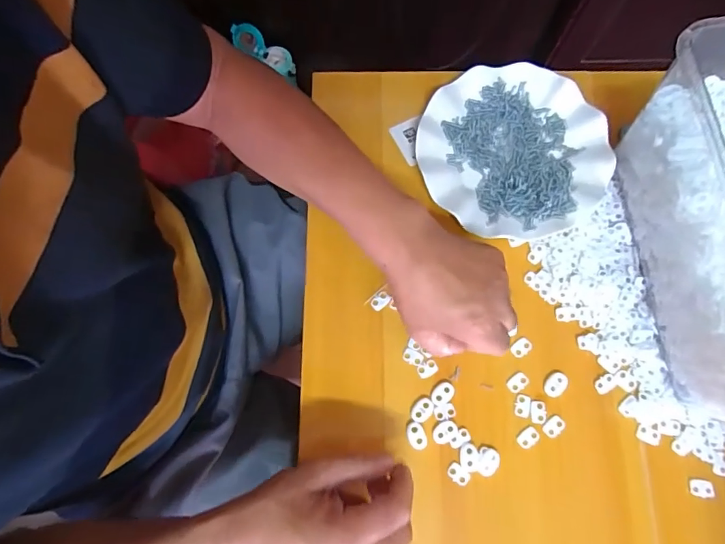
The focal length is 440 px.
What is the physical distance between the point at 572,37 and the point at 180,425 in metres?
0.871

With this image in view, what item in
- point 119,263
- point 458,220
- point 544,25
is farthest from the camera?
point 544,25

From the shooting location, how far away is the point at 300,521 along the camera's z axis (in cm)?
29.0

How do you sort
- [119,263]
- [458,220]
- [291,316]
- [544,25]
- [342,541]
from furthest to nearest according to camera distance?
[544,25] → [291,316] → [458,220] → [119,263] → [342,541]

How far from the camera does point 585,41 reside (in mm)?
793

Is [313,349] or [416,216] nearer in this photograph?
[416,216]

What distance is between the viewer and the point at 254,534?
29.5 cm

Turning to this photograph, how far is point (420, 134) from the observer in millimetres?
447

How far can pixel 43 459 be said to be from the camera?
271 mm

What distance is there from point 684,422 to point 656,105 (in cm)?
27.2

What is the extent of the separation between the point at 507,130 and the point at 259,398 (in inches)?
15.37

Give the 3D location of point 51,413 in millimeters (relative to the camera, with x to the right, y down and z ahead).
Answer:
(-196, 89, 268)

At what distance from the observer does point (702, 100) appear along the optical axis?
0.354 m

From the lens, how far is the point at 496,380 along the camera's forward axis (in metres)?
0.403

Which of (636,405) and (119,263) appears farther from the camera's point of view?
(636,405)

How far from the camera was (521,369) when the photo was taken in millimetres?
406

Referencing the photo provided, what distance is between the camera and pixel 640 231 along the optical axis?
41.9 centimetres

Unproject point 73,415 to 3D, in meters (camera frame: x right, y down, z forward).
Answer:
(-0.193, 0.096, 0.285)

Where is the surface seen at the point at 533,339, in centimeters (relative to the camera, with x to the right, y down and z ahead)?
(15.7, 6.2, 41.3)

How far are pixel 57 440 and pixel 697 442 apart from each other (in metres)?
0.499

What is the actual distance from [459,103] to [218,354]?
36.9cm

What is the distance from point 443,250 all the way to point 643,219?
0.710ft

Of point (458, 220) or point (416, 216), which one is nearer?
point (416, 216)
